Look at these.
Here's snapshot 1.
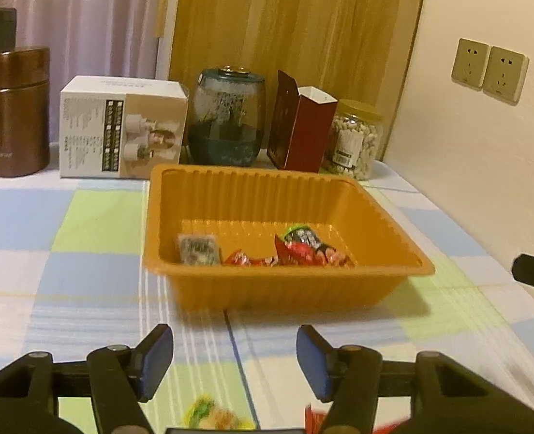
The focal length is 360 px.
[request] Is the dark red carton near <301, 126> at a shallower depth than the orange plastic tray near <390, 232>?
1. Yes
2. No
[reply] 2
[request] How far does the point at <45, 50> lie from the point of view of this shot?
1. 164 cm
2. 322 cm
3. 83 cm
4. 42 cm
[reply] 4
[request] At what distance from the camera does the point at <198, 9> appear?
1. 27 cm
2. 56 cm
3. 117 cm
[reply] 2
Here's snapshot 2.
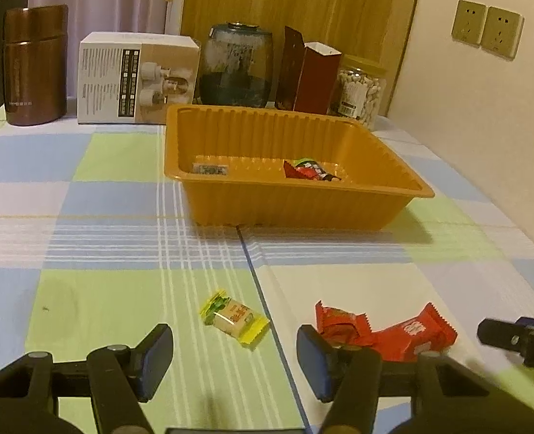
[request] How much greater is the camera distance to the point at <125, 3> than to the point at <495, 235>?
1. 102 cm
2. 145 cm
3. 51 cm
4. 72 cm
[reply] 4
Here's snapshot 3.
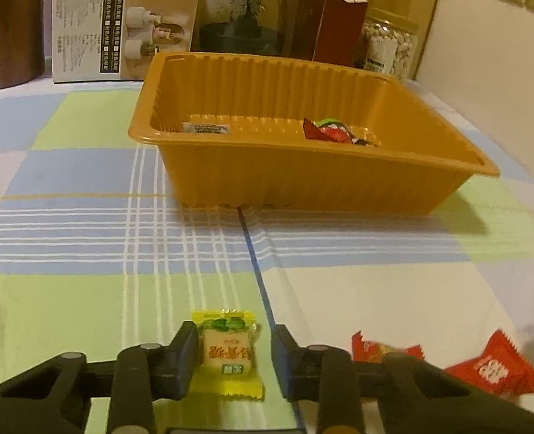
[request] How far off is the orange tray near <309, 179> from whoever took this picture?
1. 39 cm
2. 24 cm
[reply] 2
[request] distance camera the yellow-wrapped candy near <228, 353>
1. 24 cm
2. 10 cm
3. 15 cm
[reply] 3
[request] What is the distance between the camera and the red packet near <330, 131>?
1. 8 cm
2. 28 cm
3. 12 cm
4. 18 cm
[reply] 2
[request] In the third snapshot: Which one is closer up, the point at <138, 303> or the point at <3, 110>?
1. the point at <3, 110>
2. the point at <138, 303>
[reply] 2
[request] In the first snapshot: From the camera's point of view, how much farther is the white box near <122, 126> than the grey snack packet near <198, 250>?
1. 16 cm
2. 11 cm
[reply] 2
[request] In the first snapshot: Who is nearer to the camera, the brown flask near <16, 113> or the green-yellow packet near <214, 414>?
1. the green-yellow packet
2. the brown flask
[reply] 1
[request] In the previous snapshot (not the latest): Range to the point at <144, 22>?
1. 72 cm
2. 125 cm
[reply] 2
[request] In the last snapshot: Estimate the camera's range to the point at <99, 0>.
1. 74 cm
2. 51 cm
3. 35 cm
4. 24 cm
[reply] 3
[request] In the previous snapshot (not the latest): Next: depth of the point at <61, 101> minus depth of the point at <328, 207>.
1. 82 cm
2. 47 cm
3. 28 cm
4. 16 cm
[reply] 4
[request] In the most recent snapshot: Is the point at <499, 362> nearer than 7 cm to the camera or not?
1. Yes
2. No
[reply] 2
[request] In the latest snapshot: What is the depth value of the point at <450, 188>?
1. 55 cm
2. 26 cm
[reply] 2
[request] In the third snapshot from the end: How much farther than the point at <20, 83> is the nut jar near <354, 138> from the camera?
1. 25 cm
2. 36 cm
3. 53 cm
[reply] 1
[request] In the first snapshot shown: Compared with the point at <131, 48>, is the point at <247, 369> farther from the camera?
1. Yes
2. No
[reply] 2
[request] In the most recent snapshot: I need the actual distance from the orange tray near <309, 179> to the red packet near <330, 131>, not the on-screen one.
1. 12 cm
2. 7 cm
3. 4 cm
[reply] 2
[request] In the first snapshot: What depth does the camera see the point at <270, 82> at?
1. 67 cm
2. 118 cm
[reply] 1
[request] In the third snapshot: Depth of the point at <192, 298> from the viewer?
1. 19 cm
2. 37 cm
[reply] 1
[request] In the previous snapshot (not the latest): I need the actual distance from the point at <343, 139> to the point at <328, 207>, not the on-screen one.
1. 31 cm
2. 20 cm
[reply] 2
